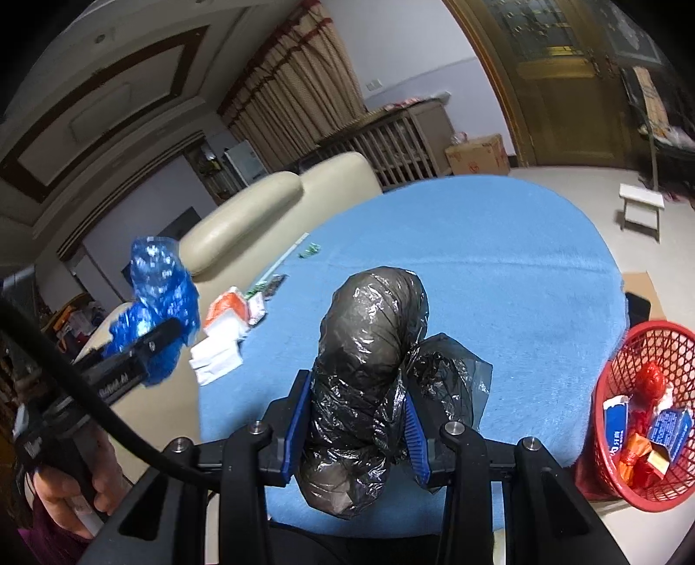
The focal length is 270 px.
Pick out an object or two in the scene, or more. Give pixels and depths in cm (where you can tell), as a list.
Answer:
- blue tabletop [500, 270]: 32.3 cm
- red basket [639, 417]
- black plastic bag [369, 370]: 10.2 cm

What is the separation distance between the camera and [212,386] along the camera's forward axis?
1.507 feet

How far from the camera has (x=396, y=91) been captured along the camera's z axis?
6.689 ft

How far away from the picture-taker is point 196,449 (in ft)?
0.22

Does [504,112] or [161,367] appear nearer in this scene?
[161,367]

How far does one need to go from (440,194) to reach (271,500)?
2.300ft

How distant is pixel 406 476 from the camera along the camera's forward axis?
0.640 ft

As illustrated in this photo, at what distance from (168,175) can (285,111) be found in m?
2.27

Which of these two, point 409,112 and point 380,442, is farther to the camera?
point 409,112

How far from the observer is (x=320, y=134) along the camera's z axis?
3.00 m

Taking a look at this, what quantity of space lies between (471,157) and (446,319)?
2.11m

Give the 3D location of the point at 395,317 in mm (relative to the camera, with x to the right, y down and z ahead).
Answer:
(18, 5, 110)

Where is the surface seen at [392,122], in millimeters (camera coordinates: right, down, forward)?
(324, -1472, 1767)

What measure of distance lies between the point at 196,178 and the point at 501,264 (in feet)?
16.16

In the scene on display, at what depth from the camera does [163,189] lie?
3331 mm

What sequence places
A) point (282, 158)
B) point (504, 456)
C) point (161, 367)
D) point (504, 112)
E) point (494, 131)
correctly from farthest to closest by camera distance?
1. point (282, 158)
2. point (494, 131)
3. point (504, 112)
4. point (161, 367)
5. point (504, 456)

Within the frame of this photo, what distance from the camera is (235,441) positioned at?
69 millimetres

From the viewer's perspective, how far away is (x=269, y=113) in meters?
3.08
